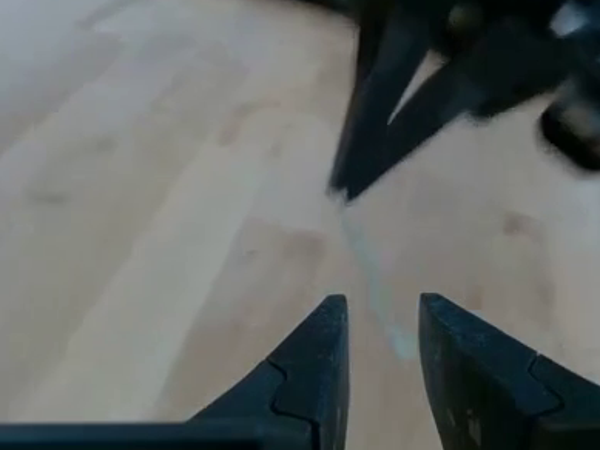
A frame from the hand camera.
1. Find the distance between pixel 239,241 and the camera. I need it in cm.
approx. 27.9cm
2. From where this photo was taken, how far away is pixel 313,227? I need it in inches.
approx. 11.6in
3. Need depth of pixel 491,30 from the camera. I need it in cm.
approx. 15.1cm
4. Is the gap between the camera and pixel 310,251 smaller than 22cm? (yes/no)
no
